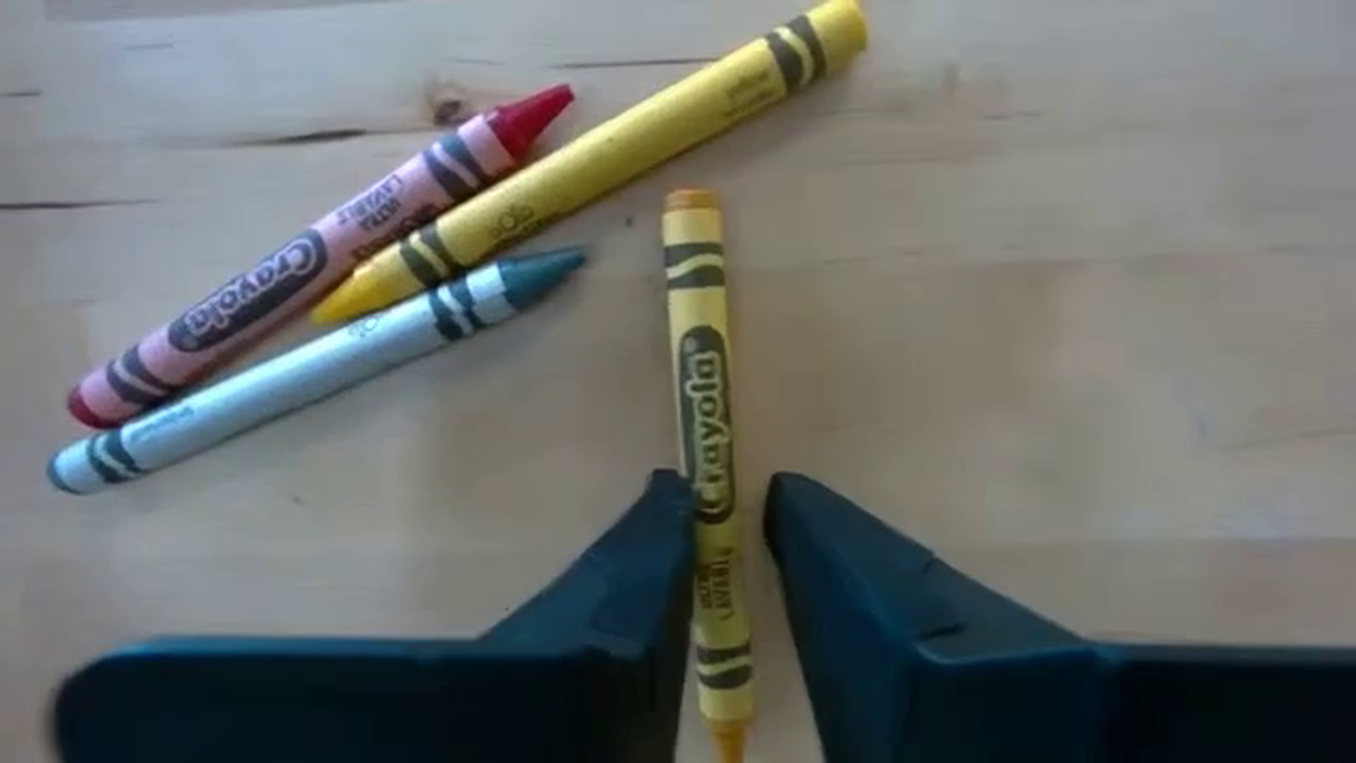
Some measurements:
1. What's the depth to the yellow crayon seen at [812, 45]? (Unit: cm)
Depth: 9.4 cm.
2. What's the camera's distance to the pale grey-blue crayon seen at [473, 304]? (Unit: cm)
9.9 cm.
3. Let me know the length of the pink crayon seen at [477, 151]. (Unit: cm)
Looks like 9.2 cm.
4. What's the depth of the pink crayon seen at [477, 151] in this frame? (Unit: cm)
I'd say 9.7 cm.
